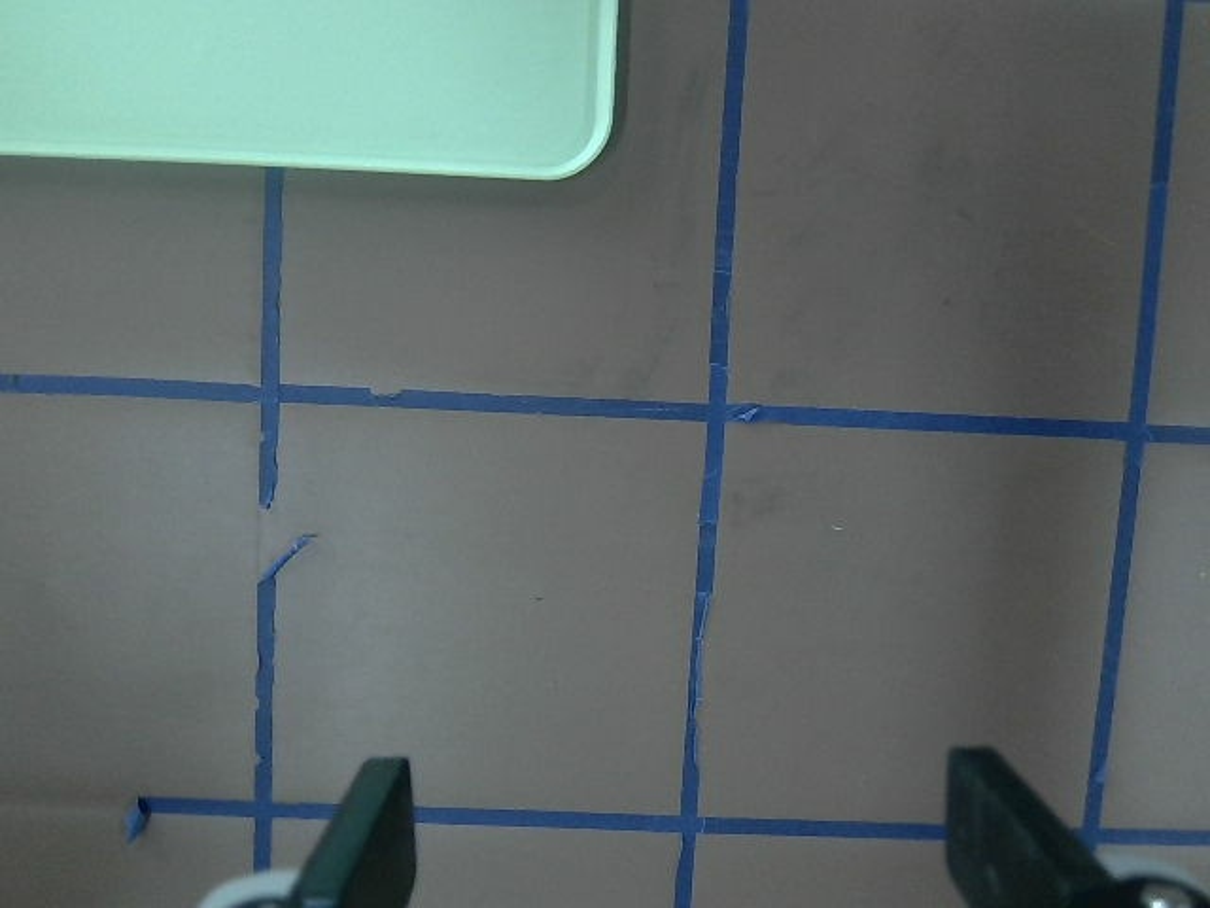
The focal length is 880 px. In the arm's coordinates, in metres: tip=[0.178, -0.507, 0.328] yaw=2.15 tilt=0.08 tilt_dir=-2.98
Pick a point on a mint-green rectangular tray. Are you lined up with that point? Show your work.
Mint-green rectangular tray: pixel (418, 86)
Spot straight below the gripper: (618, 542)
Error right in the image ≈ -0.098 m
Error up in the image ≈ 0.245 m
Image right, in the arm's axes = (cos(yaw), sin(yaw)) = (cos(2.15), sin(2.15)) = (-0.547, 0.837)
Image up, in the arm's axes = (-sin(yaw), cos(yaw)) = (-0.837, -0.547)
Move = error right * image right + error up * image up = -0.098 * (-0.547, 0.837) + 0.245 * (-0.837, -0.547) = (-0.151, -0.216) m
Goal = tip + move = (0.178, -0.507) + (-0.151, -0.216) = (0.027, -0.723) m
Distance to move = sqrt((-0.151)^2 + (-0.216)^2) = 0.264 m
Lined up (within 0.02 m)? 0.264 >= 0.02, so no
